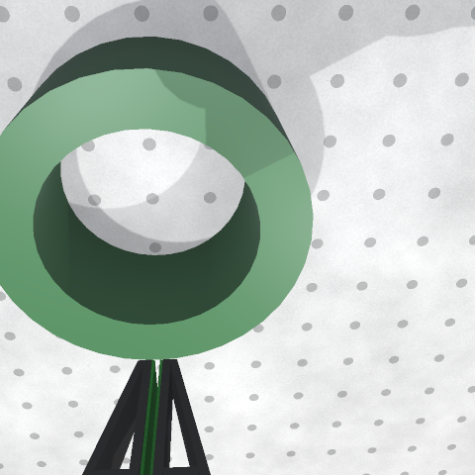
Which side would I find the roll of tape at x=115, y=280 on relative to my fingers, left or right? left
Which side would I find the spot at x=387, y=417 on relative to my fingers, left or right? right
Which side would I find the spot at x=355, y=433 on relative to my fingers, left or right? right
